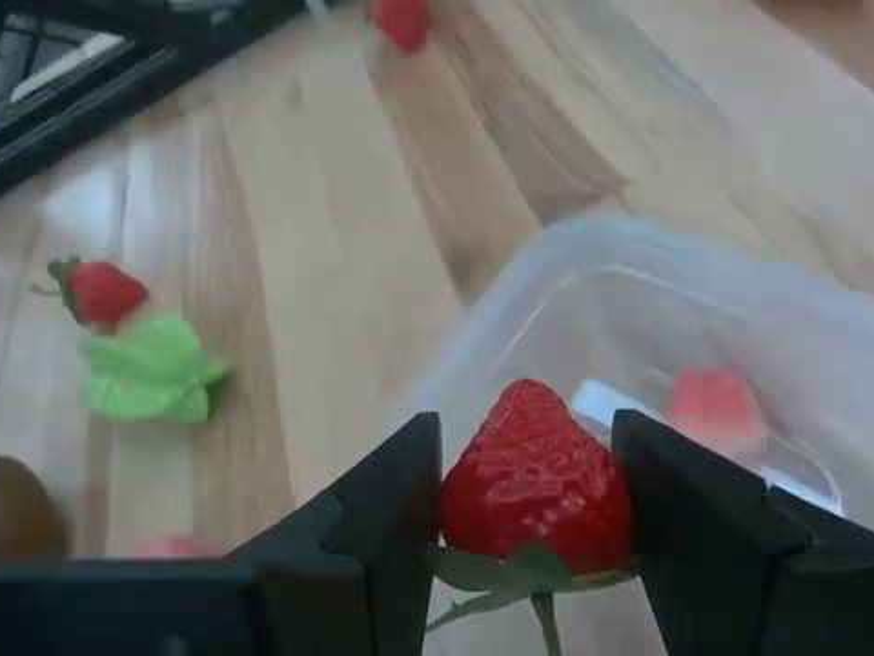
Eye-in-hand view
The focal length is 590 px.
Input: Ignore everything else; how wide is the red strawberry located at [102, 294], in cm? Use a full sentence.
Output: Edge to edge, the red strawberry located at [102, 294] spans 3.2 centimeters.
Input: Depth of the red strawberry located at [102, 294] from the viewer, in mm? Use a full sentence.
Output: From the viewpoint of this photo, the red strawberry located at [102, 294] is 299 millimeters away.
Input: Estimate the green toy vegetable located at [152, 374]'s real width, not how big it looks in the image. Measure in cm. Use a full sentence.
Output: The breadth of the green toy vegetable located at [152, 374] is about 5.6 centimeters.
